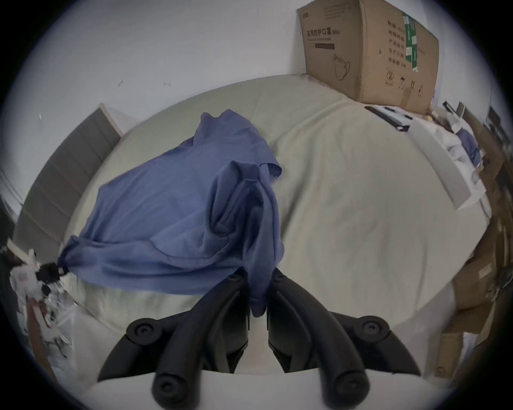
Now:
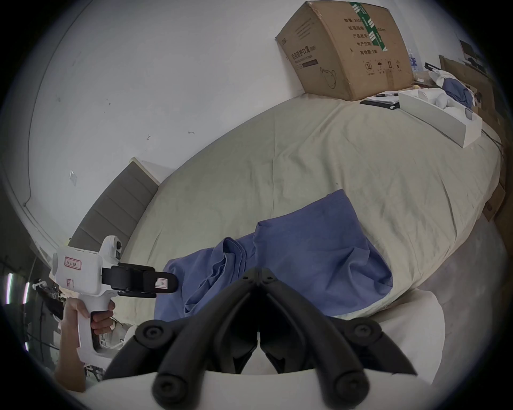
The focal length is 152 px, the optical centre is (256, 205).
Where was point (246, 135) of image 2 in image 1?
[224, 100]
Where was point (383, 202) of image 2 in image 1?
[357, 250]
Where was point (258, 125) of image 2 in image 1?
[242, 92]
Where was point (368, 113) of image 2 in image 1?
[371, 123]
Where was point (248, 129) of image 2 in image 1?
[229, 94]
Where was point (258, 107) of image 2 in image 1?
[249, 73]
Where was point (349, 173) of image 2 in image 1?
[330, 195]
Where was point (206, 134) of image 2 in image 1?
[183, 88]
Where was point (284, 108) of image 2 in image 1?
[277, 82]
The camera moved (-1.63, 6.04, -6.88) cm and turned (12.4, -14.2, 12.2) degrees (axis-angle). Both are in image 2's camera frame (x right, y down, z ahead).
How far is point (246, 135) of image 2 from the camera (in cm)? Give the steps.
Same point in image 1: (224, 100)
Lens distortion: too large to triangulate
Depth by eye ≈ 74.0 cm
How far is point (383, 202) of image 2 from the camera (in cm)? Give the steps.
Same point in image 1: (357, 250)
Lens distortion: too large to triangulate
Depth by eye ≈ 18.2 cm
